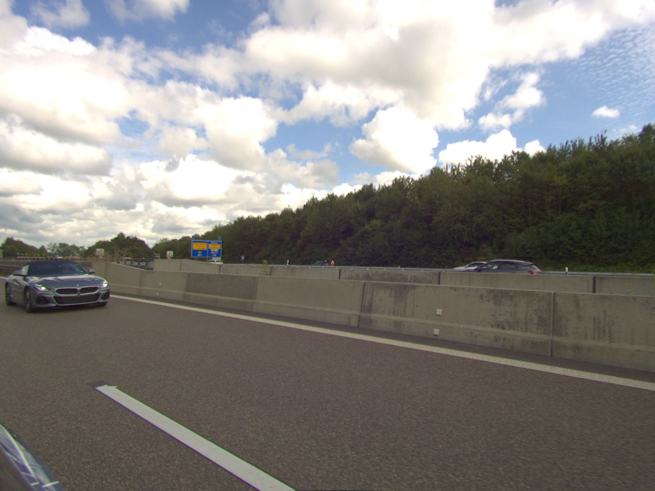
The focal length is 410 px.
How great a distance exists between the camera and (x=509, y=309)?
6.07 m

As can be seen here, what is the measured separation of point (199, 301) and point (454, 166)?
228 ft

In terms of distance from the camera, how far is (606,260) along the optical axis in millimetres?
41383

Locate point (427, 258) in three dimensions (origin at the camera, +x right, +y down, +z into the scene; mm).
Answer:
(14812, 1936, 59855)

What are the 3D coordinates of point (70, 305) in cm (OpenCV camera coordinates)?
(-766, 173, 1247)

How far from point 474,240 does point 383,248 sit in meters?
14.9

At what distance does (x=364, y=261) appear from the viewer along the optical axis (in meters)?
69.9

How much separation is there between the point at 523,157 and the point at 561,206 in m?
12.7

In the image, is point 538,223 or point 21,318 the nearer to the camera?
point 21,318

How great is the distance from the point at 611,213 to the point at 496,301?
48.5 meters

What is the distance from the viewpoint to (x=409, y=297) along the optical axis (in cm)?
731

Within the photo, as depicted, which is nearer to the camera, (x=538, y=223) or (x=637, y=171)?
(x=637, y=171)

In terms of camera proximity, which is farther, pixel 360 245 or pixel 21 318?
pixel 360 245

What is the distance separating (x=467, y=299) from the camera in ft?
21.6

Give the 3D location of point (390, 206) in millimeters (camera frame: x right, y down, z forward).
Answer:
(12119, -7315, 77558)

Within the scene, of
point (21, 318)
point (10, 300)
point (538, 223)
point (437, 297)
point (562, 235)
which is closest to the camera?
point (437, 297)

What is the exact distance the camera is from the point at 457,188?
56.8 meters

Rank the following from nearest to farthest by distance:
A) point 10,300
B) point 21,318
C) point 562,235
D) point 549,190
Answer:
point 21,318, point 10,300, point 562,235, point 549,190

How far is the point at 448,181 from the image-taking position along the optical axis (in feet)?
221

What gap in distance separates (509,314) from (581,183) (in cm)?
5030

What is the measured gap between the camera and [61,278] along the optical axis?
13.4 meters

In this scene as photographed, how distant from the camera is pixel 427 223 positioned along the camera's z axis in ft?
224

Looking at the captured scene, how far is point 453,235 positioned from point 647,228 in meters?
23.1
